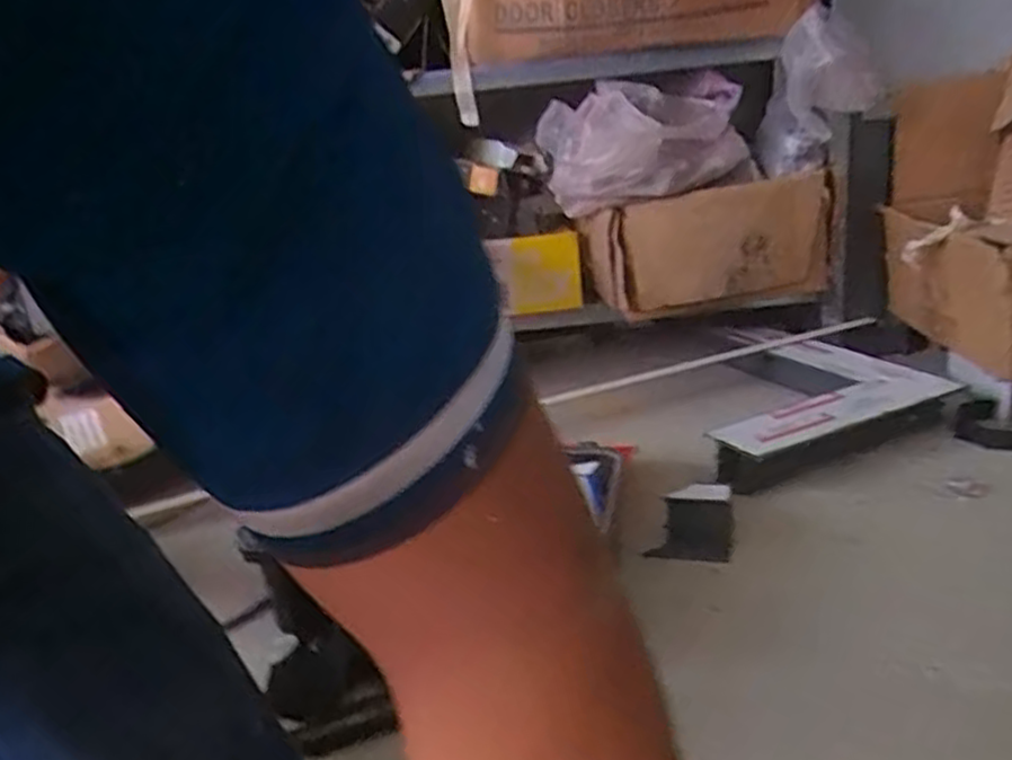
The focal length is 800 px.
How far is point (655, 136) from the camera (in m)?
1.012
